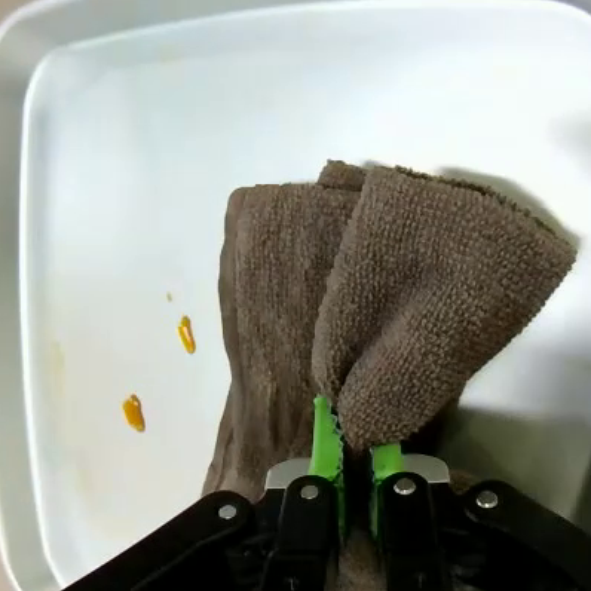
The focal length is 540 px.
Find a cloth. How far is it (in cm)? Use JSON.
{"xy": [376, 284], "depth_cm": 12.6}
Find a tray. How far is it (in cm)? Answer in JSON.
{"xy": [455, 43], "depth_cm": 13.4}
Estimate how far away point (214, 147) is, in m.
0.19
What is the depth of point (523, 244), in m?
0.11
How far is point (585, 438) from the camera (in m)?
0.12
